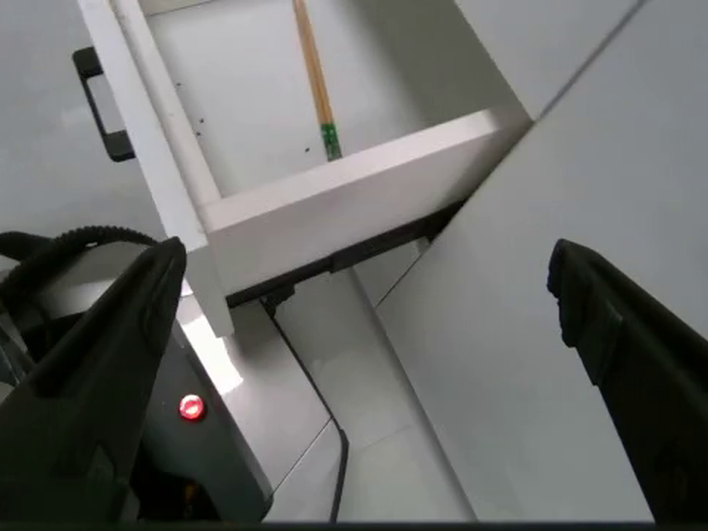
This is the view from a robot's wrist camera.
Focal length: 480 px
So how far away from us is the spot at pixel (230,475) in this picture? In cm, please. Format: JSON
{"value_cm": 47.8}

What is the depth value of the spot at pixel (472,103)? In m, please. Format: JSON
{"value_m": 0.472}

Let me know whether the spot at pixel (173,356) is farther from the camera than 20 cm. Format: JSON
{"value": true}

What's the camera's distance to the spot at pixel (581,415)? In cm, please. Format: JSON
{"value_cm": 35.0}

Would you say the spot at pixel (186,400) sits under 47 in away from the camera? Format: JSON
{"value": true}

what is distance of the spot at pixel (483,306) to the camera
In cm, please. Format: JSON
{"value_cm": 41.6}

